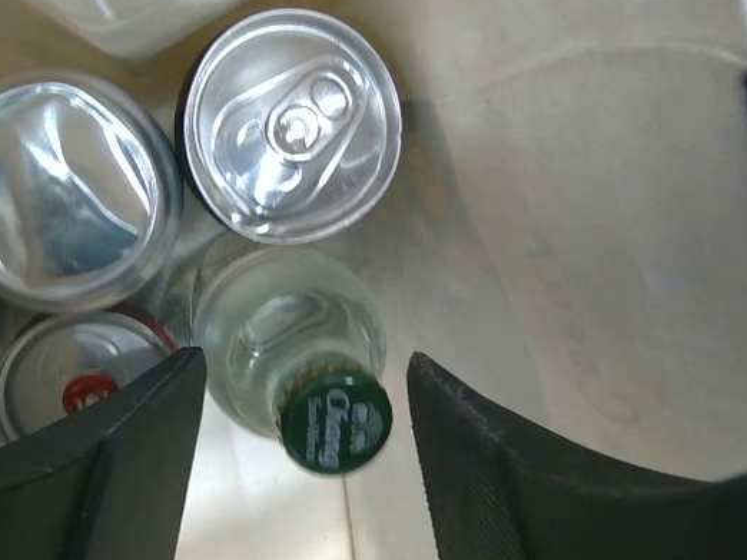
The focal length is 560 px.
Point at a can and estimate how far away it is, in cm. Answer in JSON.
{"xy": [291, 123], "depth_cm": 13.4}
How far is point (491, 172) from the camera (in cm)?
12.1
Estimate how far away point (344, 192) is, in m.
0.141
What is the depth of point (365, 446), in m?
0.132
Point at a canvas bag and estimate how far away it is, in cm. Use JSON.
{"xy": [567, 242], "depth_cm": 10.7}
